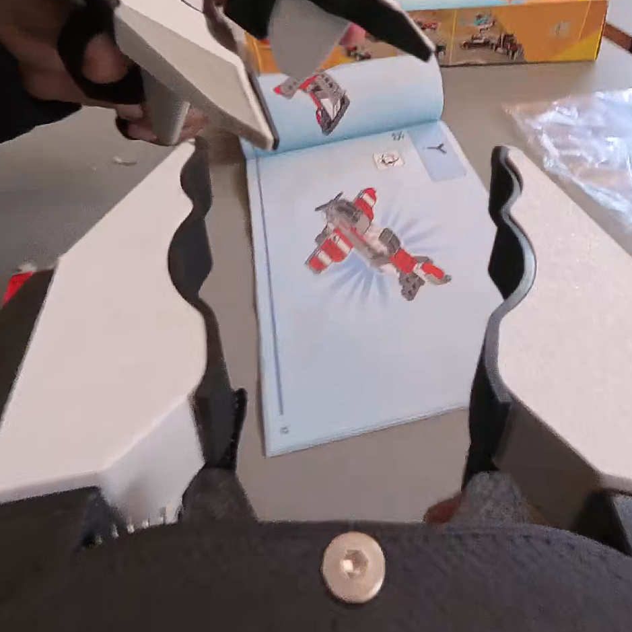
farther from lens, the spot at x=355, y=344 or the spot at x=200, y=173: spot at x=355, y=344
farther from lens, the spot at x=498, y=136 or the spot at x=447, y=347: spot at x=498, y=136
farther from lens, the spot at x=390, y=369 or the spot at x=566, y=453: spot at x=390, y=369
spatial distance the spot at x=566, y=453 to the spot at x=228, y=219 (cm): 25.6
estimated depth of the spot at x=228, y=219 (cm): 30.1
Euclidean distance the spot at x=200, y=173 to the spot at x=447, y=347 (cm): 13.7
